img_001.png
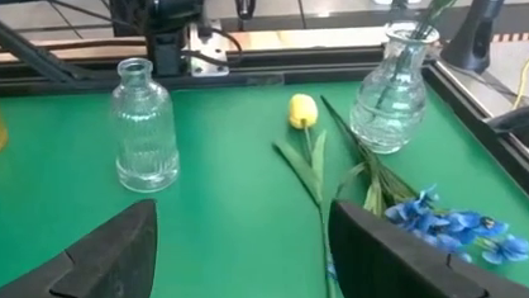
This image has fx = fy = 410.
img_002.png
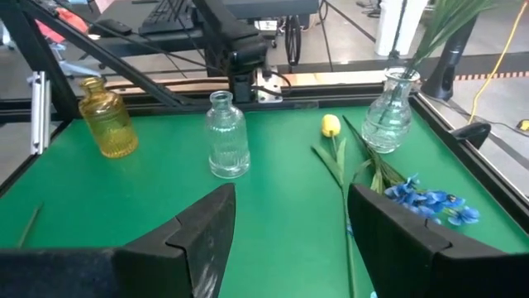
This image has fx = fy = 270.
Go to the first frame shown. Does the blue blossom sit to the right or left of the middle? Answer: Right
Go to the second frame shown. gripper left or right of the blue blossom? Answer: Left
